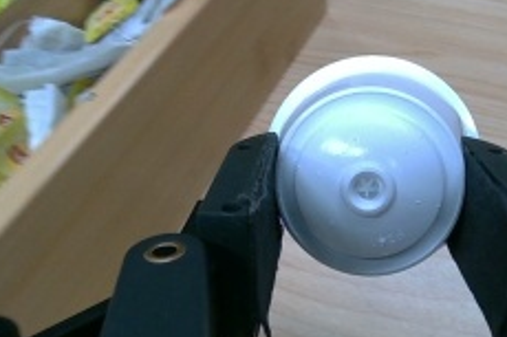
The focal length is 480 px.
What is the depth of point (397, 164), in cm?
8.8
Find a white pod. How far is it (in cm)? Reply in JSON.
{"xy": [373, 120], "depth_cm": 8.9}
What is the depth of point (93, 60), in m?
0.169
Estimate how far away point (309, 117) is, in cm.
9.3
